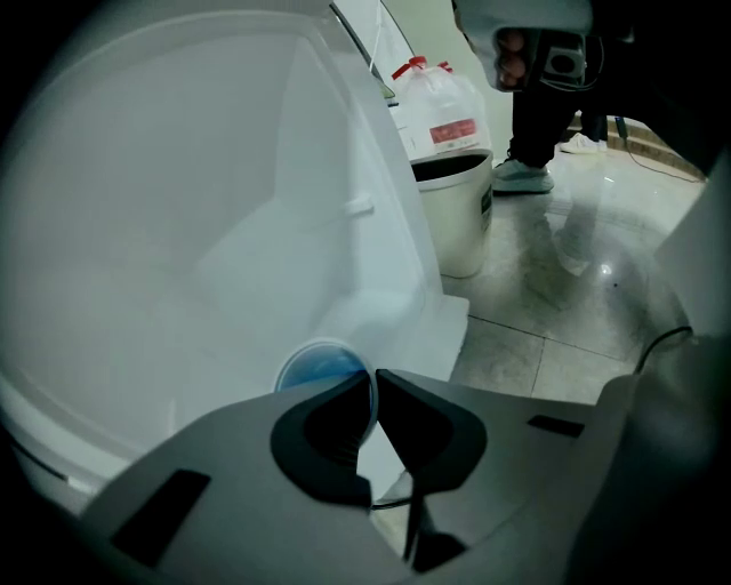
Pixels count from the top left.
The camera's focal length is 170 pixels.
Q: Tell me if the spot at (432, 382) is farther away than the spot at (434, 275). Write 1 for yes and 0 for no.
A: 0
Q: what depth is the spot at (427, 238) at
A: About 20.4 centimetres from the camera.
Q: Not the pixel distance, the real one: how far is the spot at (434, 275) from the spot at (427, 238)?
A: That's roughly 6.3 centimetres.
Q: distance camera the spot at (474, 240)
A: About 27.6 centimetres.
